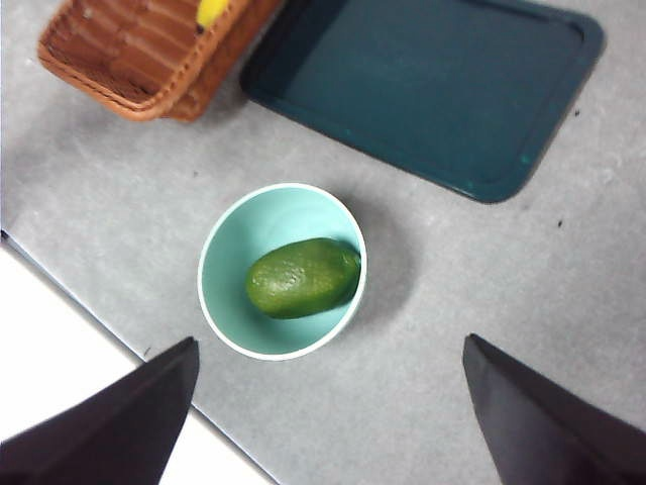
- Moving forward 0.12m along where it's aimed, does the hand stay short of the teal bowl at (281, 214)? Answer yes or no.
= yes
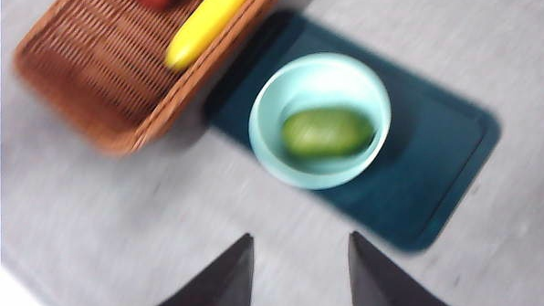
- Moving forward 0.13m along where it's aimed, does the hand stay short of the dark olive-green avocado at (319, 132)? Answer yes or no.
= yes
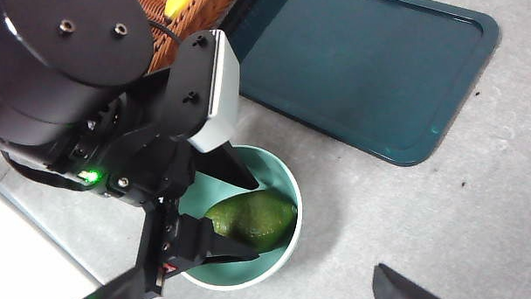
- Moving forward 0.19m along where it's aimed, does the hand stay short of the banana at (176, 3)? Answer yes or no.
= yes
